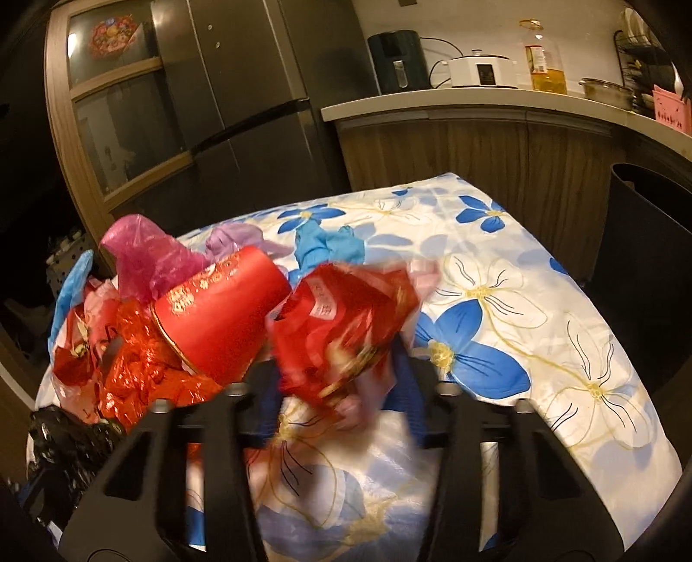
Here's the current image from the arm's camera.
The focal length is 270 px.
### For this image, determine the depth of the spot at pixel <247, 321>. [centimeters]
Its depth is about 15.4 centimetres.

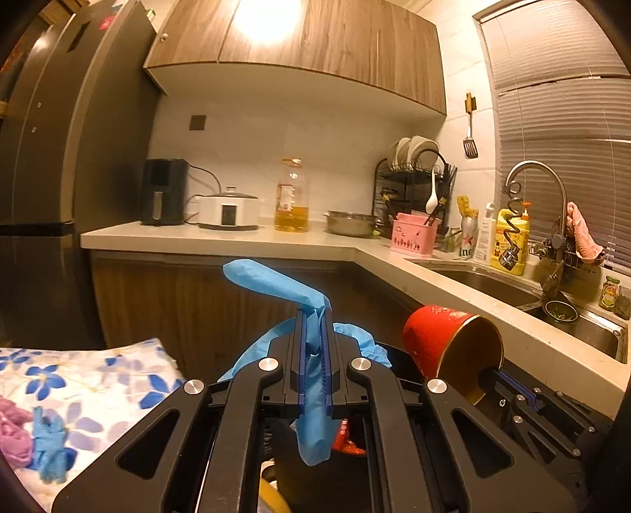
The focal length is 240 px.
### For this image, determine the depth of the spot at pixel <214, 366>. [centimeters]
Its depth is about 79.6 centimetres.

